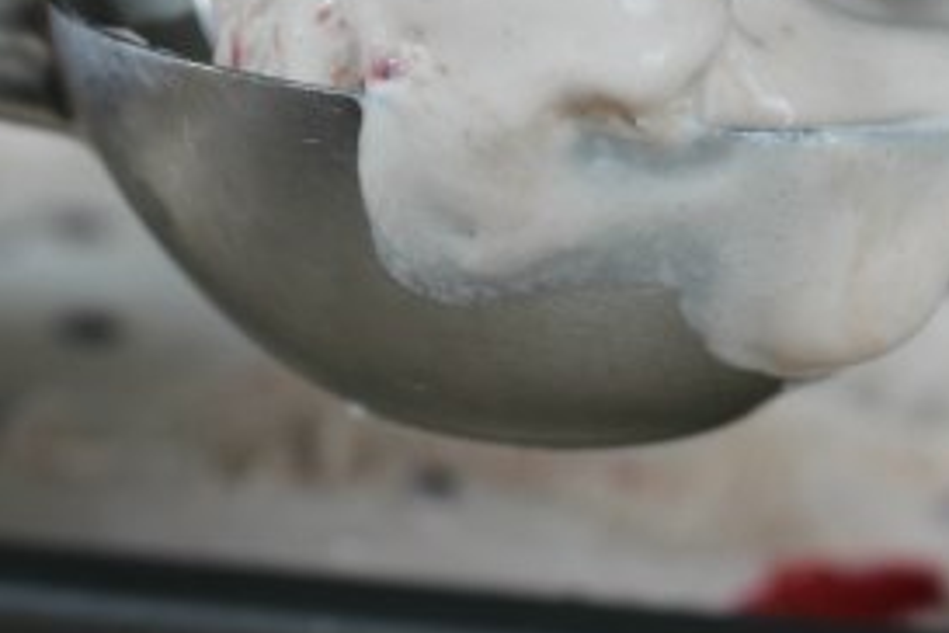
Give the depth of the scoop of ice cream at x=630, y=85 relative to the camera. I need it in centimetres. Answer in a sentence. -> The scoop of ice cream at x=630, y=85 appears at a camera distance of 27.6 centimetres.
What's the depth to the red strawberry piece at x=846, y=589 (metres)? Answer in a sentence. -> The range from the camera to the red strawberry piece at x=846, y=589 is 0.367 metres.
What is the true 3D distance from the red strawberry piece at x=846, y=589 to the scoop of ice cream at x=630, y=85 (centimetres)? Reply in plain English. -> Straight-line distance, the red strawberry piece at x=846, y=589 to the scoop of ice cream at x=630, y=85: 10.1 centimetres.
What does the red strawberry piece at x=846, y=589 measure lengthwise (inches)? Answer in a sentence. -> Measured along its longest side, the red strawberry piece at x=846, y=589 is about 0.7 inches.
